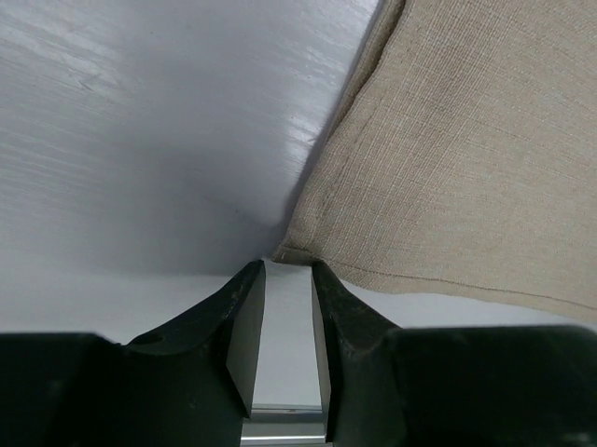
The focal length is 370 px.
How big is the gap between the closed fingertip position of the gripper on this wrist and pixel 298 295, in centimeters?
2.0

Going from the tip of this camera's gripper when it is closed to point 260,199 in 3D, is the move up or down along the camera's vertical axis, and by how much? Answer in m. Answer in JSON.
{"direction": "up", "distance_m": 0.026}

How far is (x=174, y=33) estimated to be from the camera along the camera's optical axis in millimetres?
92

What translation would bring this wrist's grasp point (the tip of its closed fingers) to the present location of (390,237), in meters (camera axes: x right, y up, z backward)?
(0.043, 0.013, -0.003)

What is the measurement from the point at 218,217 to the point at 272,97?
46mm

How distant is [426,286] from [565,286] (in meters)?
0.094

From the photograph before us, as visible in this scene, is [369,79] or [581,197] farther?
[581,197]

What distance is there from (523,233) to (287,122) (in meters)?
0.128

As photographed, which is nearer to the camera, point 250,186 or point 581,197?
point 250,186

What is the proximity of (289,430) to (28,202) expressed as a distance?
207 millimetres

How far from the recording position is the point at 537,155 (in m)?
0.144

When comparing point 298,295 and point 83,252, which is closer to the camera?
point 83,252

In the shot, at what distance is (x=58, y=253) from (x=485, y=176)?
0.525ft

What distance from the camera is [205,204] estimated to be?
125mm

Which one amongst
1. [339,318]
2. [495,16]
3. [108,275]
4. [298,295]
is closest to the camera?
[339,318]

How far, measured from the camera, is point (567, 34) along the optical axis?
11.5 cm

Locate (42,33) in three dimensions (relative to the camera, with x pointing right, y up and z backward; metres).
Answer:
(-0.062, 0.047, -0.086)

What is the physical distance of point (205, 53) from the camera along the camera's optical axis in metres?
0.097

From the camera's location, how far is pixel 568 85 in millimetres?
126

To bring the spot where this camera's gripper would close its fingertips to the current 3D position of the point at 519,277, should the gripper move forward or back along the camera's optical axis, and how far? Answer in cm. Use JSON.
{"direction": "forward", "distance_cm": 4.2}

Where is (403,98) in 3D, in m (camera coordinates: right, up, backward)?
(0.033, 0.042, -0.116)

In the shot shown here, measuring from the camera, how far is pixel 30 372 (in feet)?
0.104

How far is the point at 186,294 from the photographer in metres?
0.148

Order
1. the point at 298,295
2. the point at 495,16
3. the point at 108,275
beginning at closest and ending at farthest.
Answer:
the point at 495,16
the point at 108,275
the point at 298,295

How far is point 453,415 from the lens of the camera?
0.096 ft

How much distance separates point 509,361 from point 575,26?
0.130 meters

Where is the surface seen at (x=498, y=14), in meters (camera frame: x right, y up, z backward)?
(0.058, 0.063, -0.106)
